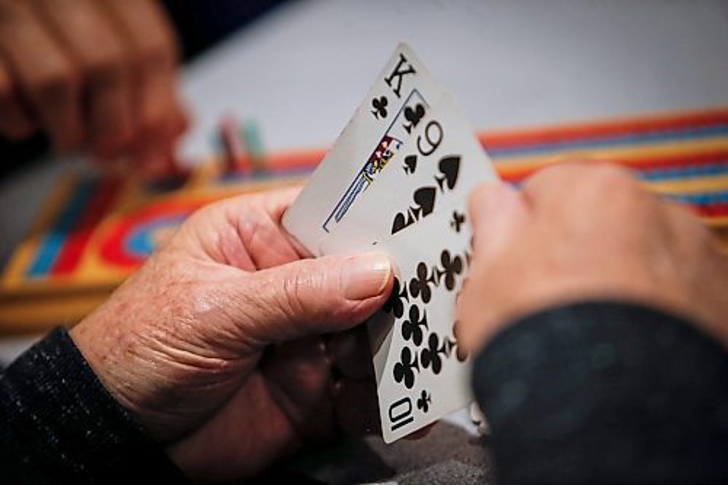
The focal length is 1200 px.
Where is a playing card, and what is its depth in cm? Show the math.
Pixel: (422, 326)
Edges: (405, 434), (443, 210)
Apparent span = √((443 - 405)² + (434 - 210)²) = 227 px
Real span ≈ 7.6 cm
Distance = focal length · real span / apparent span = 1200 · 7.6 / 227 = 40.2 cm
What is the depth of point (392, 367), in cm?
41.0
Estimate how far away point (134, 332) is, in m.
0.42
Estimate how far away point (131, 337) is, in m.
0.42
